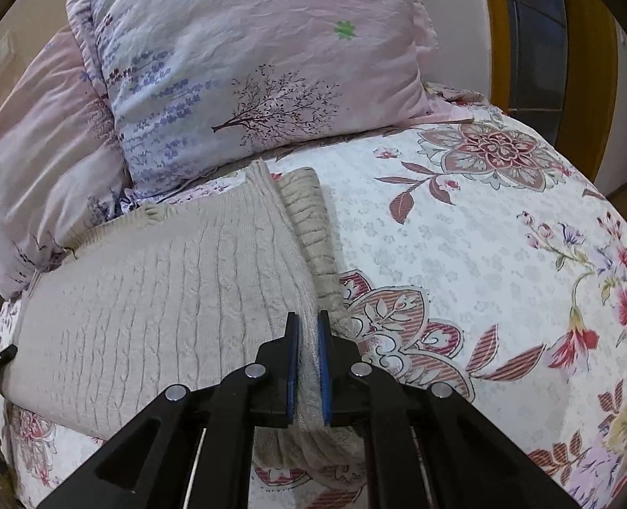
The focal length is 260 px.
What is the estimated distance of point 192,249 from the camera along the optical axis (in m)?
0.190

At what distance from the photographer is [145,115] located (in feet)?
0.739

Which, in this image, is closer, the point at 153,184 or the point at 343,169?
the point at 343,169

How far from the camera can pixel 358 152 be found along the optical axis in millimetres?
263

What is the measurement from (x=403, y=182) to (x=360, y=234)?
0.247 ft

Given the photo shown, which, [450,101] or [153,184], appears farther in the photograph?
[450,101]

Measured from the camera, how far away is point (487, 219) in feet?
0.560

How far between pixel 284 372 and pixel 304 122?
261 mm

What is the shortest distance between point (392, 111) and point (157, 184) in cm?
30.6

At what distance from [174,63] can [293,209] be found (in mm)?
216

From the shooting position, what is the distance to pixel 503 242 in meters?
0.153

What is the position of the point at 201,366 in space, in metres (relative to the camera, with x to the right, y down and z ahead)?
(-0.062, 0.062, 0.124)

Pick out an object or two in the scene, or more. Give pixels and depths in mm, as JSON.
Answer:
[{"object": "matching ridge", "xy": [292, 250], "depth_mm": 159}]

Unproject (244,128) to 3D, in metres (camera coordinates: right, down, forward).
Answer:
(-0.076, -0.142, 0.260)

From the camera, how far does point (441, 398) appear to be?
0.063 meters

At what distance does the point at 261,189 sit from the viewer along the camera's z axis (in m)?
0.219

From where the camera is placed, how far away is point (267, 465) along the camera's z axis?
0.091 metres

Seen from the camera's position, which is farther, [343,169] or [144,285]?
[343,169]
